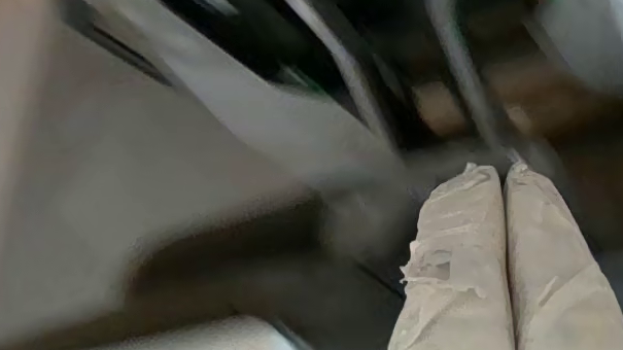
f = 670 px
> i need the depth for pixel (287, 42)
In meters, please.
roughly 0.668 meters
> i need the depth for pixel (282, 96)
In meters, please.
roughly 0.699 meters
> i need the depth for pixel (236, 94)
In meters, please.
roughly 0.698 meters
> i need the depth for pixel (325, 70)
In meters, please.
roughly 0.681 meters
> i need the depth for pixel (421, 6)
In meters, please.
roughly 0.592 meters
